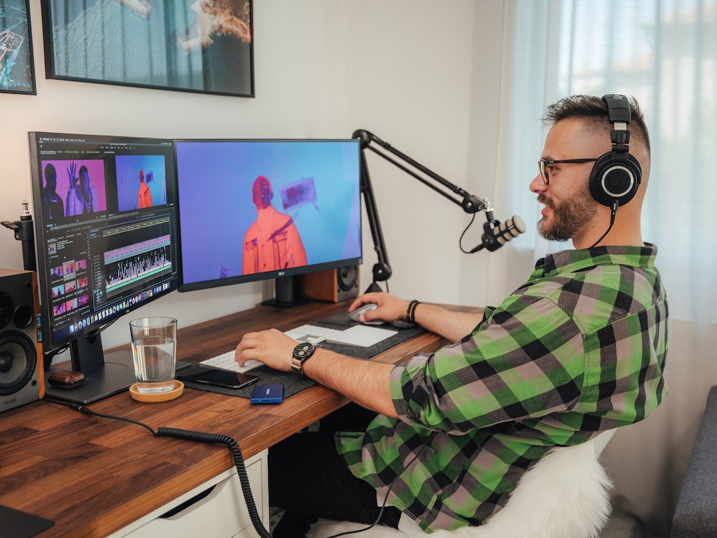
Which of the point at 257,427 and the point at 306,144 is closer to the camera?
the point at 257,427

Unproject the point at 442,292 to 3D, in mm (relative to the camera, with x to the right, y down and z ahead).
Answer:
(325, 90, 2498)

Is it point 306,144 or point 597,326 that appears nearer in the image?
point 597,326

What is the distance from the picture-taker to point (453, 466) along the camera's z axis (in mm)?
1197

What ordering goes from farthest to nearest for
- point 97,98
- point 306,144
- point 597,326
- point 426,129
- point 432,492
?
point 426,129 > point 306,144 > point 97,98 > point 432,492 > point 597,326

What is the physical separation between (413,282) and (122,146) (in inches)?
58.1

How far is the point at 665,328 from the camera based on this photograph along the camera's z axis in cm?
117

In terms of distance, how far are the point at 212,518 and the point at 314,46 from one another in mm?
1765

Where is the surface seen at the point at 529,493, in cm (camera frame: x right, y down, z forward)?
(27, 35, 102)

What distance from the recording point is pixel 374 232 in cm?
204

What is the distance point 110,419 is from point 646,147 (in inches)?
42.9

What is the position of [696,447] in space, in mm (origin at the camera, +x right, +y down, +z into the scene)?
(901, 476, 1718)

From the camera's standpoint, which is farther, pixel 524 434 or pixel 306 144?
pixel 306 144

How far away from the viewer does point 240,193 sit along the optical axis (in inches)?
67.5

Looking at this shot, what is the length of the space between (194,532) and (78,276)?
487mm

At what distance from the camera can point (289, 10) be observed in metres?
2.15

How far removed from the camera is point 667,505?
2.17 metres

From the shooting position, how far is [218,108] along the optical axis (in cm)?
189

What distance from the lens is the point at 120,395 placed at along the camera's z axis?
1.23 m

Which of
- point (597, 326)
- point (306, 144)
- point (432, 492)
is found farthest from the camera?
point (306, 144)

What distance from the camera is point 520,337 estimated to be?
103 centimetres

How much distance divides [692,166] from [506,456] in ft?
4.44

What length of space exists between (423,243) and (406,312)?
0.79 metres
